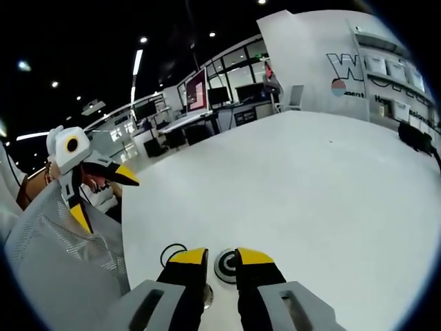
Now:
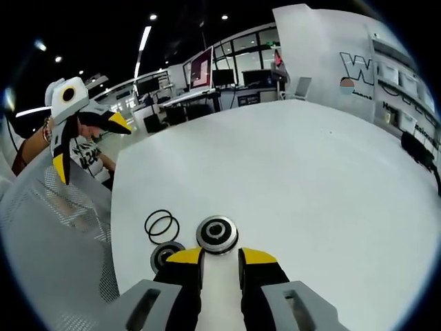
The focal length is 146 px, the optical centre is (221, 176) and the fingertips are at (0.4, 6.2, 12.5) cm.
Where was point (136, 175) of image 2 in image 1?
[144, 207]
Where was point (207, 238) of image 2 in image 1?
[223, 269]
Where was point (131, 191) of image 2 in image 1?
[141, 224]
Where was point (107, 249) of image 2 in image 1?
[122, 280]
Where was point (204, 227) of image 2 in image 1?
[221, 260]
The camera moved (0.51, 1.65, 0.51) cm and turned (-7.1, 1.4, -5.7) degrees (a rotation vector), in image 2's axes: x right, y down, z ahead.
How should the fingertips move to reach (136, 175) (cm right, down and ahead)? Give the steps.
Match in image 1: (144, 207)
Lens distortion: too large to triangulate
Depth by eye ≈ 28.9 cm
Right of the camera ≈ -19.3 cm
Down from the camera ≈ -0.3 cm
From the fingertips = (right, down, depth) − fingertips = (-19.3, -0.3, 28.9) − (0.4, 6.2, 12.5) = (-19.7, -6.5, 16.4) cm
Is that point where the fingertips would close? no
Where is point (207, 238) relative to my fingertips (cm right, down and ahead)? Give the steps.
Match in image 1: (223, 269)
Lens distortion: too large to triangulate
Depth by eye ≈ 13.4 cm
Right of the camera ≈ -1.4 cm
Down from the camera ≈ 6.0 cm
From the fingertips = (right, down, depth) − fingertips = (-1.4, 6.0, 13.4) − (0.4, 6.2, 12.5) = (-1.8, -0.2, 0.9) cm
Is that point where the fingertips would close? maybe
